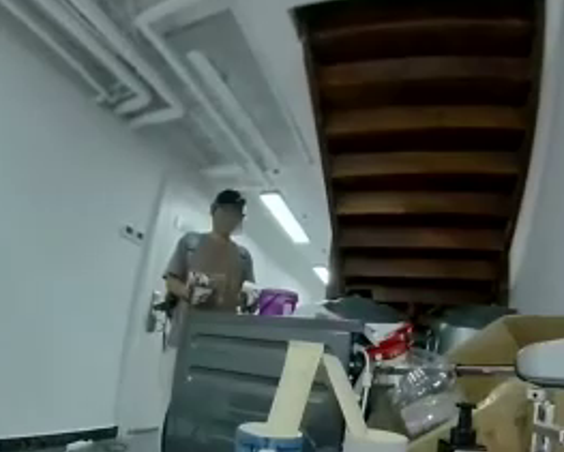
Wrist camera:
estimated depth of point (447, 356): 35.4 inches
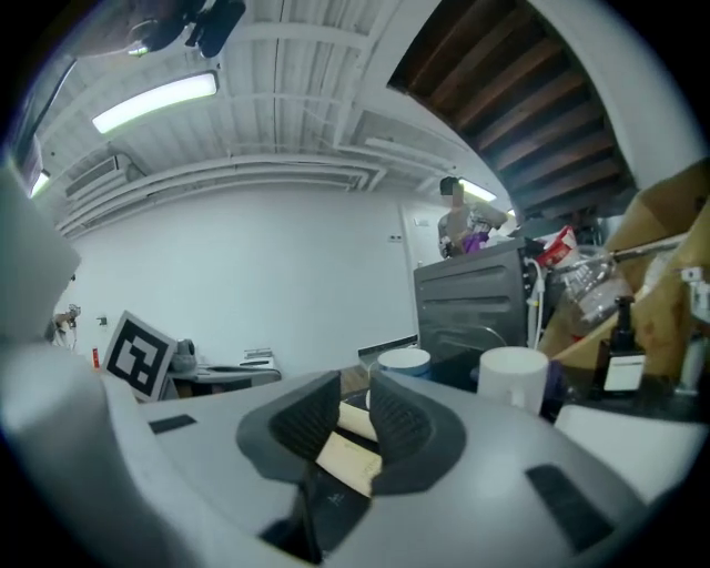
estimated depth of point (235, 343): 58.0 inches
